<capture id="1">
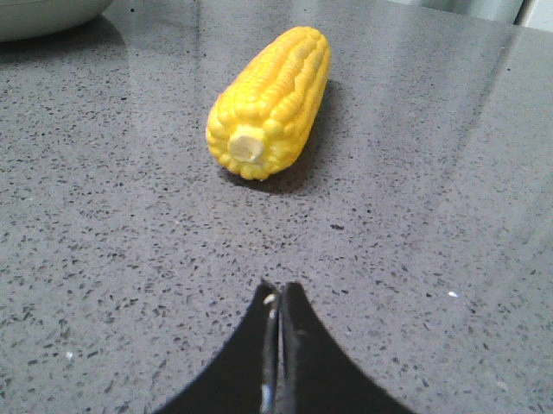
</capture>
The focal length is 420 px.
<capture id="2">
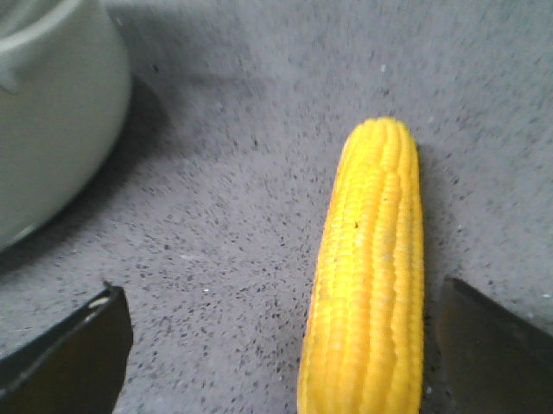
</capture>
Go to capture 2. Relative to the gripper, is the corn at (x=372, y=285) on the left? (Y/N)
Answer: N
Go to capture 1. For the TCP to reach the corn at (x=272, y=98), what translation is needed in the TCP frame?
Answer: left 0.3 cm / up 4.6 cm / forward 9.9 cm
